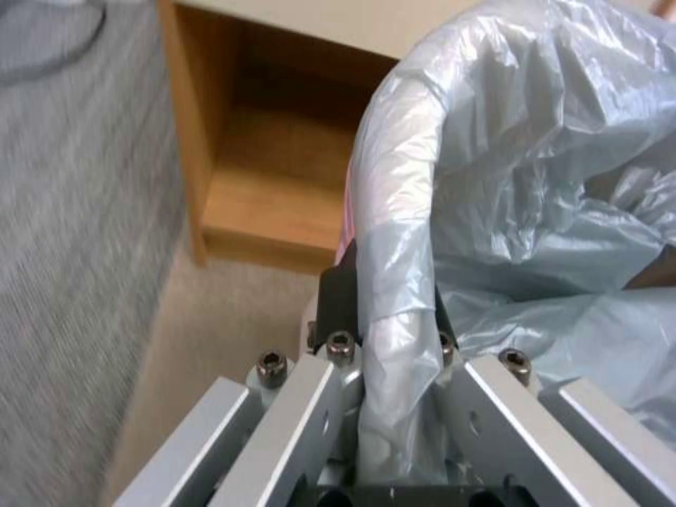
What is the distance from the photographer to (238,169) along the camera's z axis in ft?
1.552

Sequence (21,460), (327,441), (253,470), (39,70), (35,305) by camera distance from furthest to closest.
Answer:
1. (39,70)
2. (35,305)
3. (21,460)
4. (327,441)
5. (253,470)

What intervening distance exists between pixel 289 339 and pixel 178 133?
0.734 feet

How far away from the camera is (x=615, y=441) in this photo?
0.226ft

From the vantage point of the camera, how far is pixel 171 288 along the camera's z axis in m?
0.447

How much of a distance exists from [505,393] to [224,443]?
0.064 metres

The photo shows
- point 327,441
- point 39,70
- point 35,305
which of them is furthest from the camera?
point 39,70

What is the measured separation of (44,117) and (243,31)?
32.5 centimetres

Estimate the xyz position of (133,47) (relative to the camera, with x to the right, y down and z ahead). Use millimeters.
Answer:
(-393, -295, 657)

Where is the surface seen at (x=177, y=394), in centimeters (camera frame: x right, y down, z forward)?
(-18.1, 12.1, 38.7)

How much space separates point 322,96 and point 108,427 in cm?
46.6

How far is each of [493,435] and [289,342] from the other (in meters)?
0.384

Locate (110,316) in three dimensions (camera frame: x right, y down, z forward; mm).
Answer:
(-278, 59, 416)

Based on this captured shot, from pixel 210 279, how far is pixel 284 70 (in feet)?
1.025

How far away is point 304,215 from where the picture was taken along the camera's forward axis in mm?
463

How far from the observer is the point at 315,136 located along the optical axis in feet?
1.773

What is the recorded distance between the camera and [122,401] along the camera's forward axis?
37.3cm

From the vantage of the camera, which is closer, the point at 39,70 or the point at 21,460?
the point at 21,460

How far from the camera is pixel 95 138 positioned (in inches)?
21.10

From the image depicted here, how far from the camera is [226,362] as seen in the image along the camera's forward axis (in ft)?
1.366

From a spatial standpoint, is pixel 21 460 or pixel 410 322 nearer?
pixel 410 322

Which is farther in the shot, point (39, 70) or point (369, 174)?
point (39, 70)

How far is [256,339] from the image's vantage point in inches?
17.20
